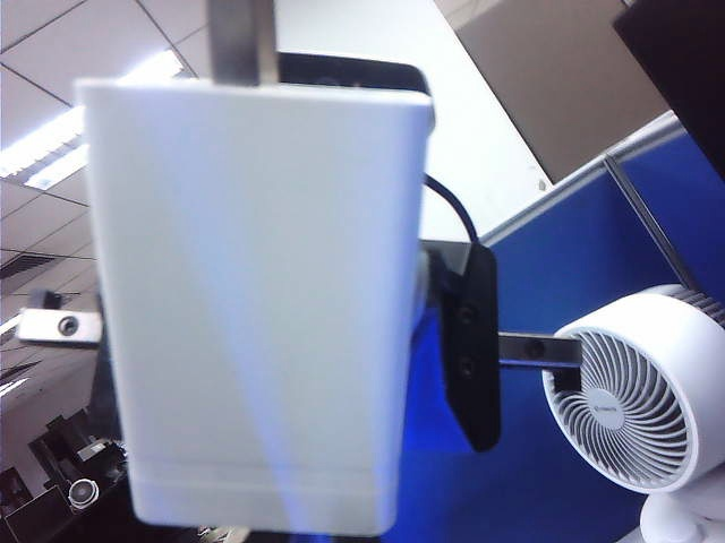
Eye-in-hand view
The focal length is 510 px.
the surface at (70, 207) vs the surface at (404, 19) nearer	the surface at (404, 19)
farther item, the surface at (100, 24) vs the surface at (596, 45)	the surface at (100, 24)
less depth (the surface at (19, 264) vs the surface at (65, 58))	the surface at (65, 58)
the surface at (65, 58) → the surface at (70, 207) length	1.13 meters
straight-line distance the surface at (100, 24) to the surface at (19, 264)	1.76 meters
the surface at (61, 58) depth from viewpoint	2.22 meters
